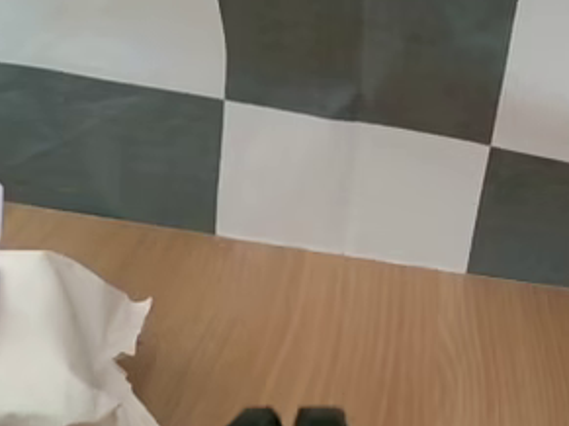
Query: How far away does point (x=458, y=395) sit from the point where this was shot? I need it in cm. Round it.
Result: 35
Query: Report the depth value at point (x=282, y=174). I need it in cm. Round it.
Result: 45
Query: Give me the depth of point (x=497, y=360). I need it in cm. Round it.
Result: 38
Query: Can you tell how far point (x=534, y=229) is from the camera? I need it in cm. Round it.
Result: 43
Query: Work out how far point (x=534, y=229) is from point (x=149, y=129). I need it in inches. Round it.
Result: 9
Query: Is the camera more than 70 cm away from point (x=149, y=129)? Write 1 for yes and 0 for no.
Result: 0
